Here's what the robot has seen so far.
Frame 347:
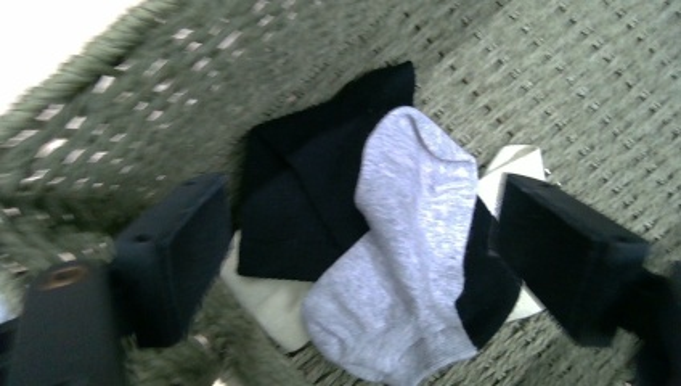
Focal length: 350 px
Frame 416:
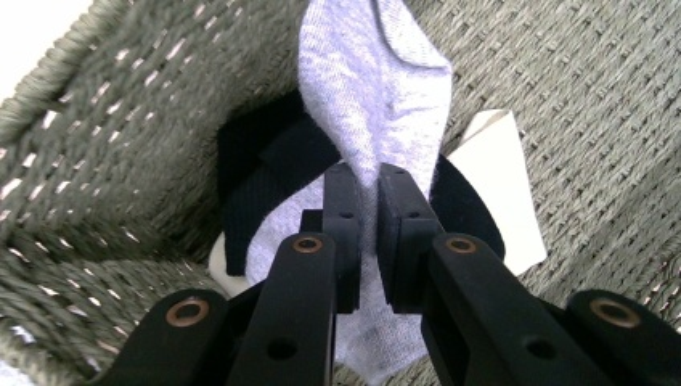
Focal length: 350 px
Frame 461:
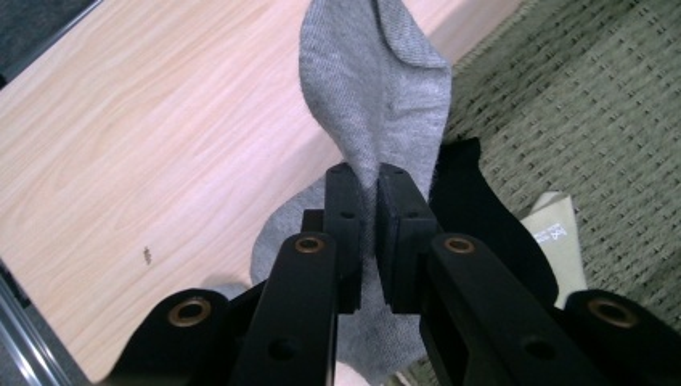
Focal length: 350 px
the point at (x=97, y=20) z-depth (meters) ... 0.333
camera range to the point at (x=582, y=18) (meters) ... 0.297
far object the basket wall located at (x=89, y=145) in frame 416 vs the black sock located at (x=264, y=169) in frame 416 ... black sock
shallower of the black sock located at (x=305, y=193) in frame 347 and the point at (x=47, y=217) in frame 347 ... point at (x=47, y=217) in frame 347
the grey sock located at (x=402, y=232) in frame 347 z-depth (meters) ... 0.157
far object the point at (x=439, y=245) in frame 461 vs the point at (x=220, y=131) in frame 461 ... point at (x=220, y=131) in frame 461
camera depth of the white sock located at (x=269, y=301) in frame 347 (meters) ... 0.185
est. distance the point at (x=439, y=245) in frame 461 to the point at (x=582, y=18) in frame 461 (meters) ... 0.330
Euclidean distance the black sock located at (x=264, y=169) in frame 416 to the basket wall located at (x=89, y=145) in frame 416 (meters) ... 0.075
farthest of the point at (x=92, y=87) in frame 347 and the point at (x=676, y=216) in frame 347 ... point at (x=676, y=216) in frame 347
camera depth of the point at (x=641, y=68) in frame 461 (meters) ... 0.291
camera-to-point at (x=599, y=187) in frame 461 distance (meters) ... 0.287
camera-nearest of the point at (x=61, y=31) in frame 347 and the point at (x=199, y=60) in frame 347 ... point at (x=199, y=60) in frame 347
